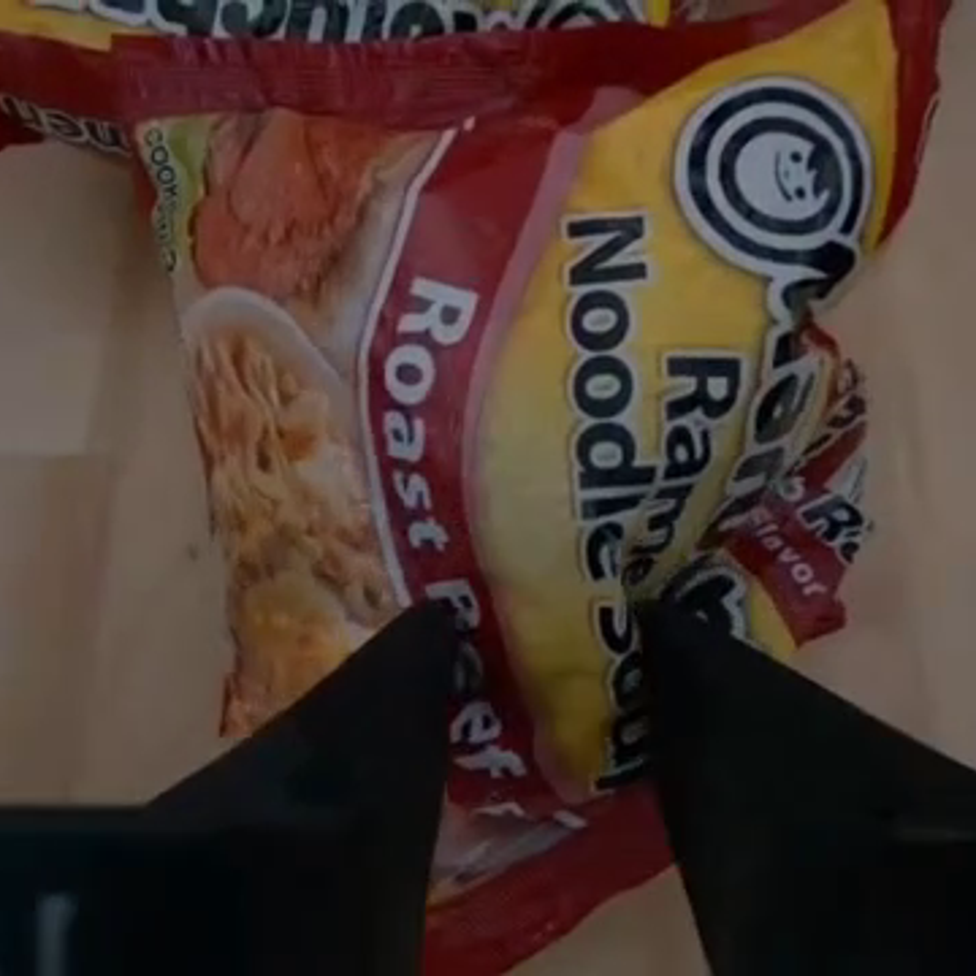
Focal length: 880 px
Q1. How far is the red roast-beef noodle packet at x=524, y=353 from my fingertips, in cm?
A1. 3.9

